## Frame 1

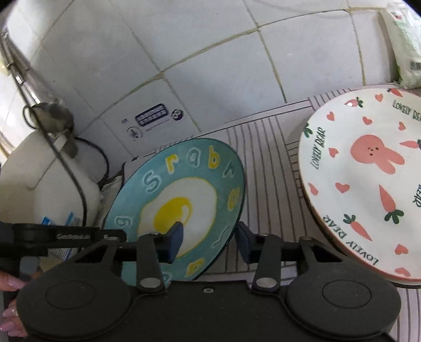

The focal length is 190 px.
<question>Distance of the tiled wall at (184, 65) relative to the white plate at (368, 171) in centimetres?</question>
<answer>About 26.6 centimetres.</answer>
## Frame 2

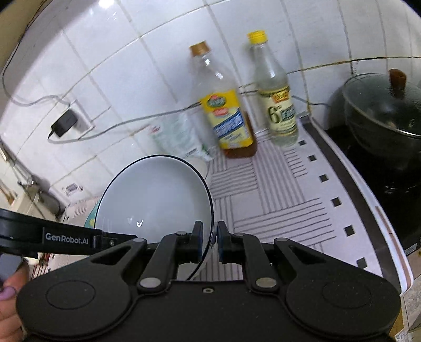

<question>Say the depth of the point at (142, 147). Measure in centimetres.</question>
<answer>About 50.7 centimetres.</answer>
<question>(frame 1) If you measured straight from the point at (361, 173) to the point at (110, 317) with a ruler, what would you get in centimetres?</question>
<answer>About 18.5 centimetres.</answer>
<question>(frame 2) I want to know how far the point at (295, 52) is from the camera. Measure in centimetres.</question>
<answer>About 32.7 centimetres.</answer>
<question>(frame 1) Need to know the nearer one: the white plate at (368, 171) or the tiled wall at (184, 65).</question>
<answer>The white plate.</answer>
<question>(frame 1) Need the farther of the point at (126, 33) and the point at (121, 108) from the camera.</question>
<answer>The point at (121, 108).</answer>
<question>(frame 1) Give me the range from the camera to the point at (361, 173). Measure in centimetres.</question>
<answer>About 12.8 centimetres.</answer>
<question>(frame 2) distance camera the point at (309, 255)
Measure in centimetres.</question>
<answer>About 7.2 centimetres.</answer>
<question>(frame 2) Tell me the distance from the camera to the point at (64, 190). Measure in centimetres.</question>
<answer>About 61.8 centimetres.</answer>
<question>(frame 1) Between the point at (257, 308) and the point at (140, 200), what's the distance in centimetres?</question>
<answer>About 20.5 centimetres.</answer>
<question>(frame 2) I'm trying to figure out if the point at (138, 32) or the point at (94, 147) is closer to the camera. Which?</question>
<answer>The point at (138, 32).</answer>
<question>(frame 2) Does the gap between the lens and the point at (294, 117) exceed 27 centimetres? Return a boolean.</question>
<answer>True</answer>
